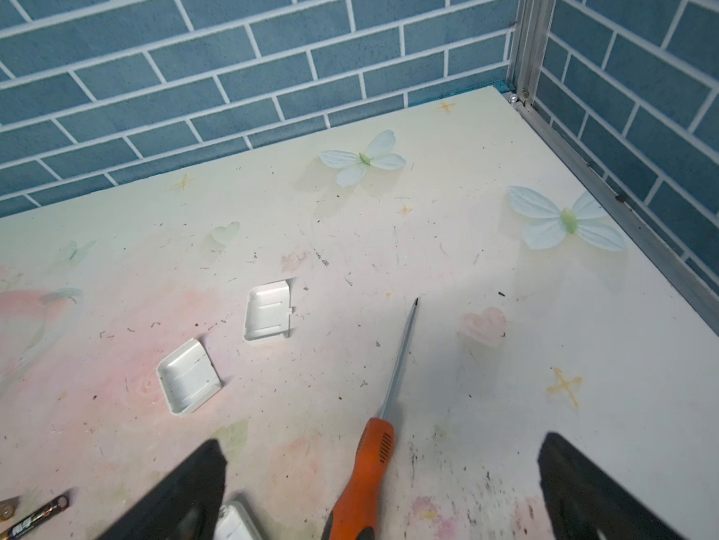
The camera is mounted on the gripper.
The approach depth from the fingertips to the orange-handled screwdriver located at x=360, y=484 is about 5.3 cm.
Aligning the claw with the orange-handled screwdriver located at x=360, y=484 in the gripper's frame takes 0.8 cm to the left and 10.1 cm down.
